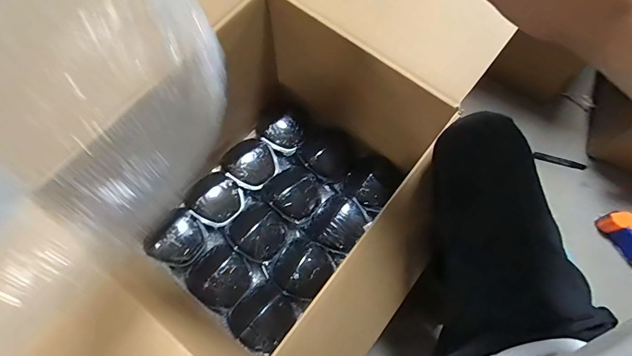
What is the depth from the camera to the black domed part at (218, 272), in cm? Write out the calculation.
Edges: (239, 256), (199, 300)
Real size across the view ≈ 13.0 cm
Apparent size = sqrt((239 - 199)^2 + (300 - 256)^2) = 59 px
Focal length ≈ 360 px
Depth = focal length * real size / apparent size = 360 * 13.0 / 59 = 79.3 cm
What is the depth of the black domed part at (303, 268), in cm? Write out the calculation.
Edges: (320, 246), (286, 291)
Real size across the view ≈ 12.2 cm
Apparent size = sqrt((320 - 286)^2 + (291 - 246)^2) = 56 px
Depth = focal length * real size / apparent size = 360 * 12.2 / 56 = 78.4 cm
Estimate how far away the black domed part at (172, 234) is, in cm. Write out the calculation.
Edges: (156, 259), (197, 219)
Real size across the view ≈ 12.8 cm
Apparent size = sqrt((197 - 156)^2 + (259 - 219)^2) = 57 px
Depth = focal length * real size / apparent size = 360 * 12.8 / 57 = 80.8 cm
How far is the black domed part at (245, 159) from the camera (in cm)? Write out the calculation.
Edges: (234, 178), (269, 146)
Real size across the view ≈ 11.4 cm
Apparent size = sqrt((269 - 234)^2 + (178 - 146)^2) = 47 px
Depth = focal length * real size / apparent size = 360 * 11.4 / 47 = 87.3 cm
